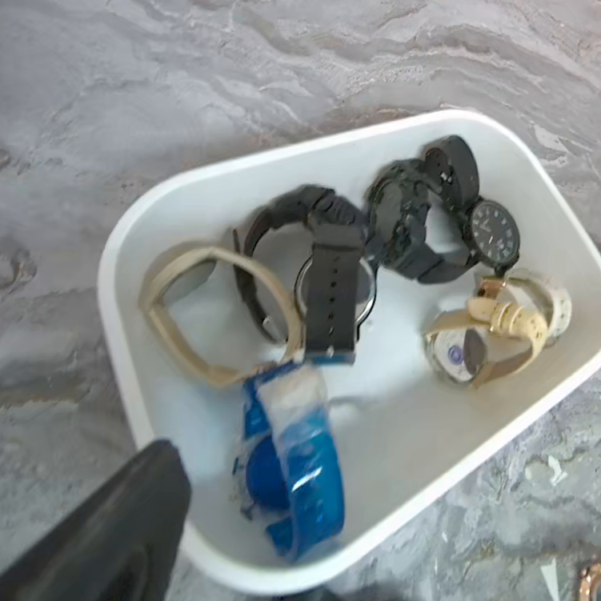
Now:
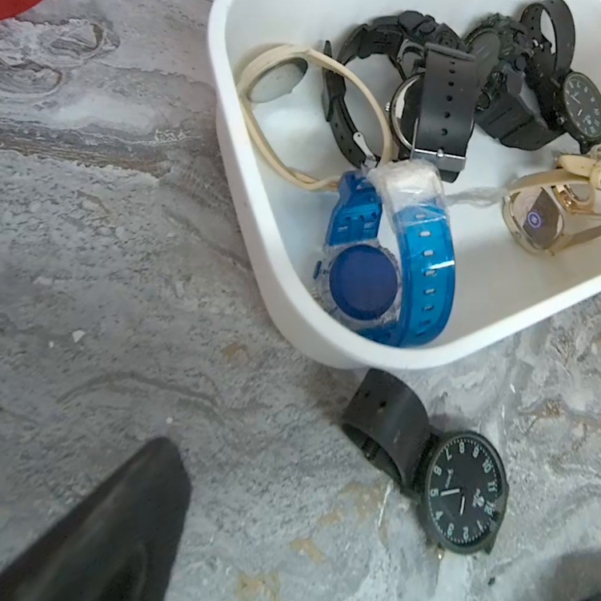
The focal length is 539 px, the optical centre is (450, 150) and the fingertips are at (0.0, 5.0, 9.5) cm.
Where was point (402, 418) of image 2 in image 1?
out of view
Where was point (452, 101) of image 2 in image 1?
[335, 301]
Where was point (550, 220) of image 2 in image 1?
[473, 352]
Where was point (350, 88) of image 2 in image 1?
[254, 277]
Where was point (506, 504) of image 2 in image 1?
out of view
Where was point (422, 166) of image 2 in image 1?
[307, 375]
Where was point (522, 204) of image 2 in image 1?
[442, 343]
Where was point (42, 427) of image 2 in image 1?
out of view
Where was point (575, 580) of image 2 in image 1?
out of view
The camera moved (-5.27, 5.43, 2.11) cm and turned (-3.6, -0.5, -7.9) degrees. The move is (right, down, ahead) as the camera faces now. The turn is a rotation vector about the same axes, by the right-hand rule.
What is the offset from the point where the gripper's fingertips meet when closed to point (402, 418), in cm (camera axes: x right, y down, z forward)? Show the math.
Same point in image 1: out of view, so can't triangulate
Estimated depth ≈ 19.0 cm
Right of the camera ≈ -1.7 cm
Down from the camera ≈ 8.8 cm
From the fingertips = (right, down, depth) - fingertips = (-1.7, 8.8, 19.0) - (0.0, 5.0, 9.5) = (-1.7, 3.8, 9.5) cm
Is that point where the fingertips would close? no
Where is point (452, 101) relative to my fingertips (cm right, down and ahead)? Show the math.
Same point in image 1: (335, 301)
Lens distortion: small, but non-square pixels can throw off triangulation
Estimated depth ≈ 20.7 cm
Right of the camera = (x - centre x) · depth / focal length = (452 - 450) · 20.7 / 539 = 0.1 cm
Down from the camera = (y - centre y) · depth / focal length = (101 - 150) · 20.7 / 539 = -1.9 cm
From the fingertips = (right, down, depth) - fingertips = (0.1, -1.9, 20.7) - (0.0, 5.0, 9.5) = (0.1, -6.9, 11.2) cm
Is that point where the fingertips would close? no
